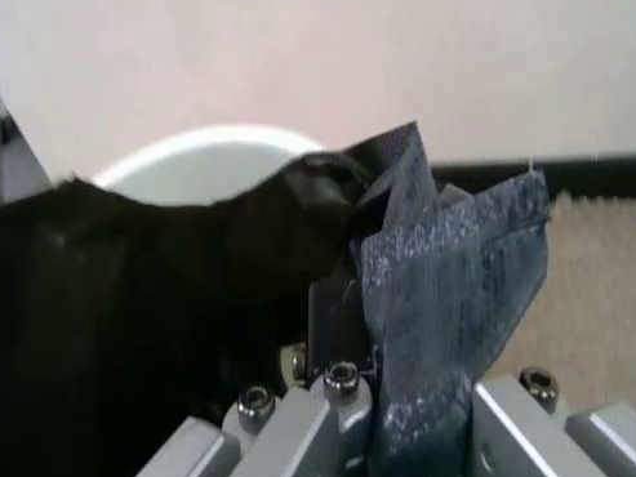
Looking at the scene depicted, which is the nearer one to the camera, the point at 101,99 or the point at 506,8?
the point at 506,8

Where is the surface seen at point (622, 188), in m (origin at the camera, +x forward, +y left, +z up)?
(0.526, -0.386, 0.047)

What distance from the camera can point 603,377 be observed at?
16.46 inches

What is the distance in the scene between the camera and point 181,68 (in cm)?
56.4

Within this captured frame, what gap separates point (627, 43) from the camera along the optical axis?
0.442 metres

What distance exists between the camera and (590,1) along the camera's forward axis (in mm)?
428

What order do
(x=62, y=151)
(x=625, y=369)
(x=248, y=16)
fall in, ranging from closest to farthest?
(x=625, y=369) → (x=248, y=16) → (x=62, y=151)

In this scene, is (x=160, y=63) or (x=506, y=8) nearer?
(x=506, y=8)

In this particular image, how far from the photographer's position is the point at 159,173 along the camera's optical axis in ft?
1.021

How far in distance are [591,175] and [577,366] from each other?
201 millimetres

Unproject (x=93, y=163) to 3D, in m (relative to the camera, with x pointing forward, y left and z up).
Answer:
(0.691, 0.373, 0.094)

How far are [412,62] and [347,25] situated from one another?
83 millimetres

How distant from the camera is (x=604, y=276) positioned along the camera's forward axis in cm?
48.2

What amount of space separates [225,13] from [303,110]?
131mm

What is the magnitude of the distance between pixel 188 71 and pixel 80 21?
0.148 metres

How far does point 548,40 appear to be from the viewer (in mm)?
456

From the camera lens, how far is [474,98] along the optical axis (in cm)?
50.7

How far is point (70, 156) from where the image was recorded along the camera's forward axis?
2.265 feet

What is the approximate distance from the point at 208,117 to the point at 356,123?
8.38 inches

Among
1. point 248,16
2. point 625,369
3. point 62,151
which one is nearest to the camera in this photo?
point 625,369

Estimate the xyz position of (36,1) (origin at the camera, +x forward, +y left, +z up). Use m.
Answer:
(0.548, 0.369, 0.233)

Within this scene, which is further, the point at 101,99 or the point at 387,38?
the point at 101,99

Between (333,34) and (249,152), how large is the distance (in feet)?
0.820
